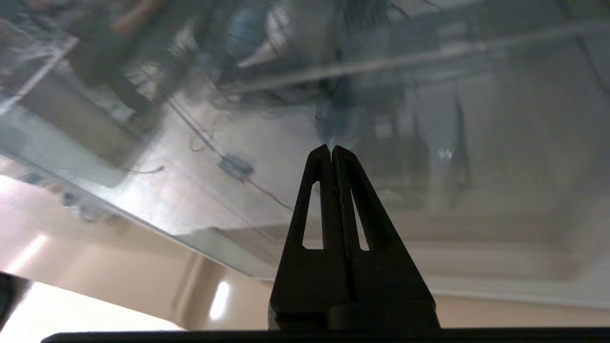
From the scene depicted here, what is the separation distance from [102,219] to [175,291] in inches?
10.48

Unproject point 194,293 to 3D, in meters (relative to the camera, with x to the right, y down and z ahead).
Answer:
(-0.157, 0.170, 0.434)

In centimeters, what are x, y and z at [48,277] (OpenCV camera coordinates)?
(-47.7, 19.6, 57.2)

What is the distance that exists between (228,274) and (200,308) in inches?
2.22

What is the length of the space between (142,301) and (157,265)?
53mm

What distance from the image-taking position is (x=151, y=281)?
1.556 ft

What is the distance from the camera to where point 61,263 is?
0.579 meters

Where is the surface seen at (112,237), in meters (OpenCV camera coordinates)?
(-0.351, 0.120, 0.562)

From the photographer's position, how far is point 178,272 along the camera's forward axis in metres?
0.460

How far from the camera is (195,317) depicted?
1.362 feet

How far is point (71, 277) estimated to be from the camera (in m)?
0.547

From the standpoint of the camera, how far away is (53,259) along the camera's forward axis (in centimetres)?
59.6

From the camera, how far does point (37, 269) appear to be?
59.7 cm

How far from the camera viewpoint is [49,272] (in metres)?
0.579

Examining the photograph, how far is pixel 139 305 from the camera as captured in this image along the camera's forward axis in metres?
0.458
